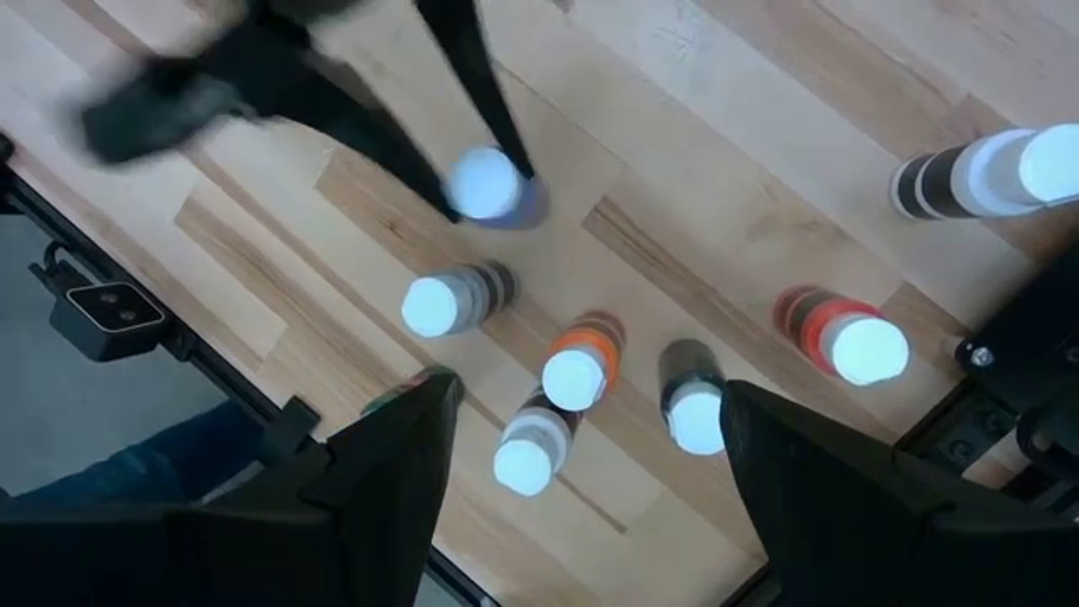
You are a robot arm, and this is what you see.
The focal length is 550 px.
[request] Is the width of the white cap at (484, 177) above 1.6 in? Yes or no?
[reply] no
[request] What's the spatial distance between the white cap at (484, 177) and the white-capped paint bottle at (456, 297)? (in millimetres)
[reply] 60
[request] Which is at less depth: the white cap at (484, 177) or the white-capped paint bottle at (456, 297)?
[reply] white cap
